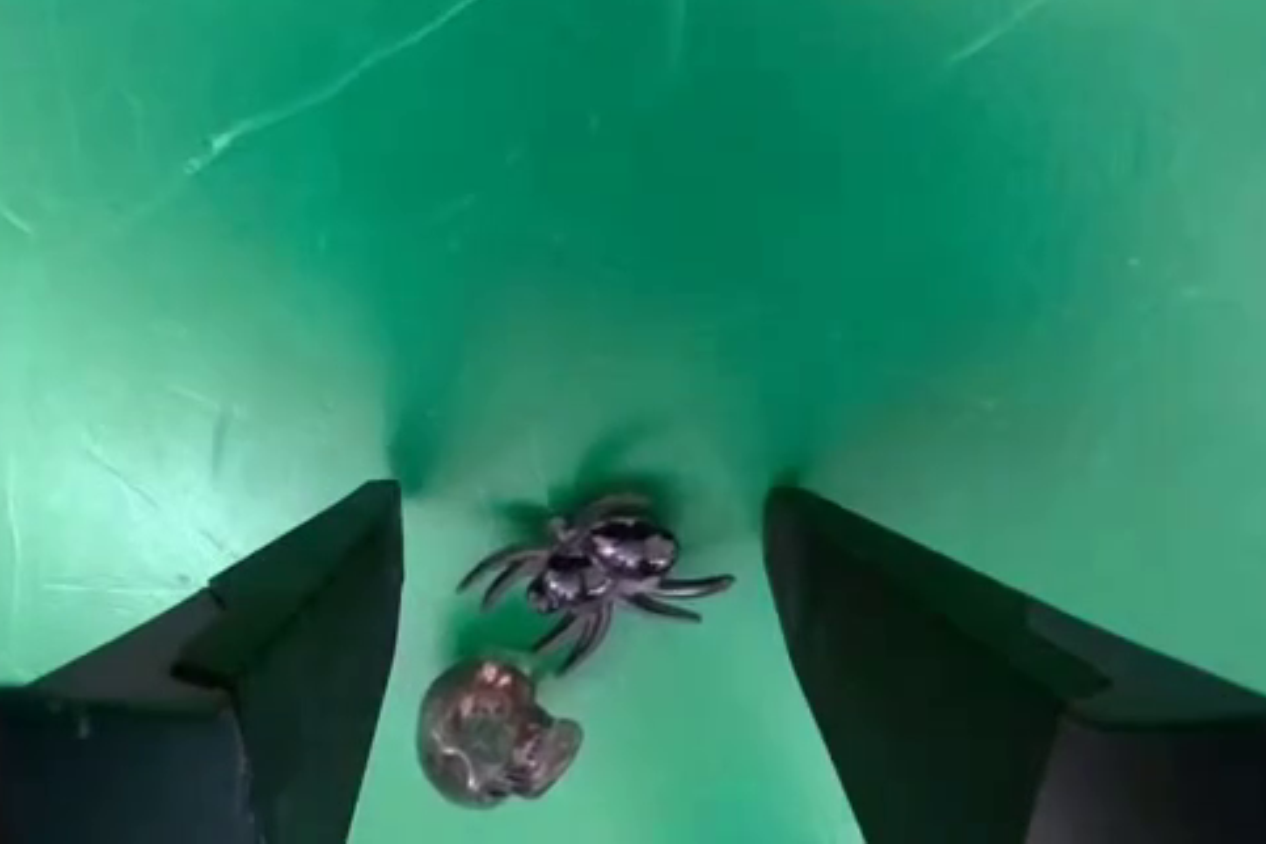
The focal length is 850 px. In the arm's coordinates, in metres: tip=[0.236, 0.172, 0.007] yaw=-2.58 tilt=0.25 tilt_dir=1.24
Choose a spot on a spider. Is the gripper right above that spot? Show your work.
Spider: pixel (591, 567)
Spot straight below the gripper: (596, 519)
Gap right in the picture ≈ -0.001 m
Gap up in the picture ≈ -0.003 m
Picture right, in the arm's axes = (cos(yaw), sin(yaw)) = (cos(-2.58), sin(-2.58)) = (-0.846, -0.533)
Picture up, in the arm's axes = (-sin(yaw), cos(yaw)) = (0.533, -0.846)
Move = gap right × picture right + gap up × picture up = -0.001 × (-0.846, -0.533) + (-0.003) × (0.533, -0.846) = (-0.001, 0.003) m
Target = tip + move = (0.236, 0.172) + (-0.001, 0.003) = (0.235, 0.175) m
Distance to move = √((-0.001)² + 0.003²) = 0.003 m
Lined up (within 0.02 m)? 0.003 < 0.02, so yes
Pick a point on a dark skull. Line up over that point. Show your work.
Dark skull: pixel (499, 727)
Spot straight below the gripper: (596, 519)
Gap right in the picture ≈ -0.010 m
Gap up in the picture ≈ -0.023 m
Picture right, in the arm's axes = (cos(yaw), sin(yaw)) = (cos(-2.58), sin(-2.58)) = (-0.846, -0.533)
Picture up, in the arm's axes = (-sin(yaw), cos(yaw)) = (0.533, -0.846)
Move = gap right × picture right + gap up × picture up = -0.010 × (-0.846, -0.533) + (-0.023) × (0.533, -0.846) = (-0.004, 0.025) m
Target = tip + move = (0.236, 0.172) + (-0.004, 0.025) = (0.232, 0.197) m
Distance to move = √((-0.004)² + 0.025²) = 0.025 m
Lined up before moving (within 0.02 m)? 0.025 ≥ 0.02, so no
